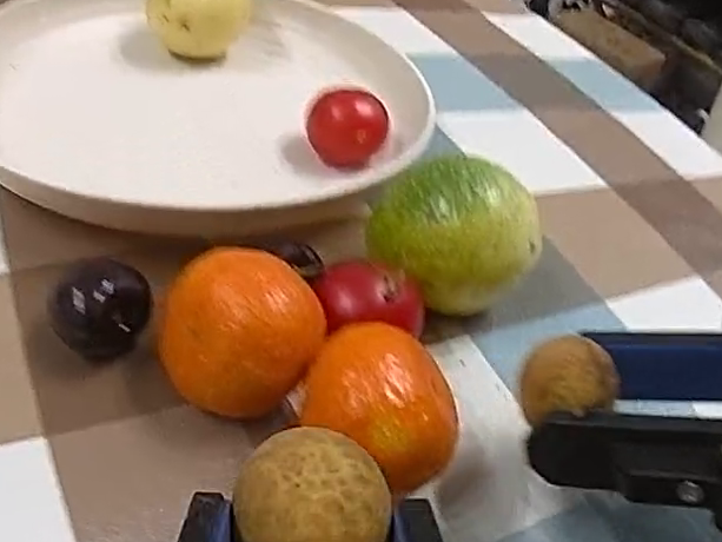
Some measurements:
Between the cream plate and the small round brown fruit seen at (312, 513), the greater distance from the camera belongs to the cream plate.
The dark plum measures 35 mm across.
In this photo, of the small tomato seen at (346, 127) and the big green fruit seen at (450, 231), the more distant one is the small tomato.
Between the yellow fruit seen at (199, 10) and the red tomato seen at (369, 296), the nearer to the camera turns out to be the red tomato.
